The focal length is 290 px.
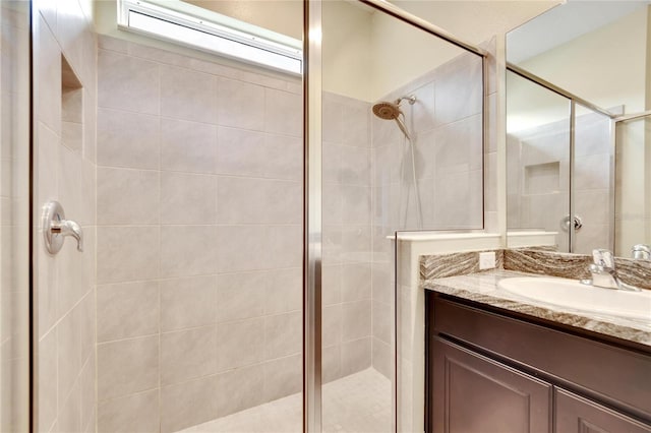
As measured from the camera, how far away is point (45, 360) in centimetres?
82

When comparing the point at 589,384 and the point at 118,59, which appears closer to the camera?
the point at 589,384

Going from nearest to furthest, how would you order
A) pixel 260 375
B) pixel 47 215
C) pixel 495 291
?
pixel 47 215, pixel 495 291, pixel 260 375

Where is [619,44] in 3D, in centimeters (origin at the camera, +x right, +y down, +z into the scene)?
(105, -62, 104)

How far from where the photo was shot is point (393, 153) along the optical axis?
126cm

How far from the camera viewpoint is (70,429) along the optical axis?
1.06 meters

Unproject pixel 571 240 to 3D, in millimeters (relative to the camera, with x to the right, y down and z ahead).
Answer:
(1009, 98, 1193)

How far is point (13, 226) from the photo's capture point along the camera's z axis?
0.65 meters

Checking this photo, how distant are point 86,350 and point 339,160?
54.2 inches

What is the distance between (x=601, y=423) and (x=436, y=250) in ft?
2.14

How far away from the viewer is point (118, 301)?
144cm

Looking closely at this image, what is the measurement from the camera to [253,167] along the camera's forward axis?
5.81ft

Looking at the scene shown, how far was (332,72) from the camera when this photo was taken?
3.77 feet

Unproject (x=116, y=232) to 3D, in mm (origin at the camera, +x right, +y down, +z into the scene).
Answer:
(-1035, 78, 1439)

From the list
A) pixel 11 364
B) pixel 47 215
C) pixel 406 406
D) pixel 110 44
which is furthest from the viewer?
pixel 110 44

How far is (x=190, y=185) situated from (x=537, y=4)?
6.11ft

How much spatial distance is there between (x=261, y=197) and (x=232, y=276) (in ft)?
1.65

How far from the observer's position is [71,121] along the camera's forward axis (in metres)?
1.22

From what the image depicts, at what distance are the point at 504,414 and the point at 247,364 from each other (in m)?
1.34

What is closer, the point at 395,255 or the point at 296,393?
the point at 395,255

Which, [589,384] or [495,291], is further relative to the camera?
[495,291]

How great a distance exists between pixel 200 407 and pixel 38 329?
1126 millimetres

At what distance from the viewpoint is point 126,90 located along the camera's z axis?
146 cm
